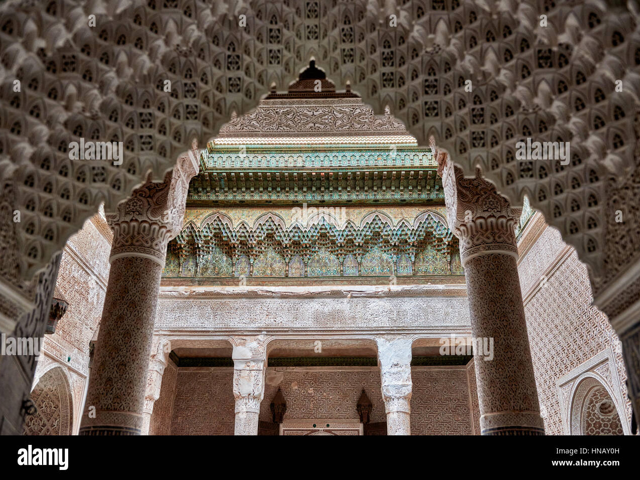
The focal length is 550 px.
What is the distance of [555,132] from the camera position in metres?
2.87

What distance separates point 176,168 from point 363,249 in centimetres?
413

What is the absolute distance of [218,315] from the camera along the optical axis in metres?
8.07

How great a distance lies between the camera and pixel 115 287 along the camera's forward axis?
13.7 ft

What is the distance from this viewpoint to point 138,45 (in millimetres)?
2880

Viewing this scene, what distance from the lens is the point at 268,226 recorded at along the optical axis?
824cm

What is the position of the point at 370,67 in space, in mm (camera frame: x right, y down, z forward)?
(302, -1025, 3241)

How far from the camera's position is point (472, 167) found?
313 cm

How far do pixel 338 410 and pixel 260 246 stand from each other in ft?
10.9

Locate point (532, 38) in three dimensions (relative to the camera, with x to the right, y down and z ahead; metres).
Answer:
(1.07, -1.01, 2.74)

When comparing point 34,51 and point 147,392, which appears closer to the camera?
point 34,51

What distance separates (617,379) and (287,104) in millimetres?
4743

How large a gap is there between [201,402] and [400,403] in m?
3.86

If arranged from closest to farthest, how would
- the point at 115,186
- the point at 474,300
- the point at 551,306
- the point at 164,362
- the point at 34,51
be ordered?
the point at 34,51 < the point at 115,186 < the point at 474,300 < the point at 551,306 < the point at 164,362

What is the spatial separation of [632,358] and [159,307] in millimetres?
6816

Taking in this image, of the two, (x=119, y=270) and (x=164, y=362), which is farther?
(x=164, y=362)

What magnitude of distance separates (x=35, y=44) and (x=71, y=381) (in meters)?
5.30

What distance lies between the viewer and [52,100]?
2.68m

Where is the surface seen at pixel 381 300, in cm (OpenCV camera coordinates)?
(92, 90, 810)

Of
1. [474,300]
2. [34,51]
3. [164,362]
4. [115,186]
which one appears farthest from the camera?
[164,362]

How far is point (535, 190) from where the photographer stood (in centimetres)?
295

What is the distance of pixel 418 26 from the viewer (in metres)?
2.95

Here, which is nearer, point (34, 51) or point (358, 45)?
point (34, 51)
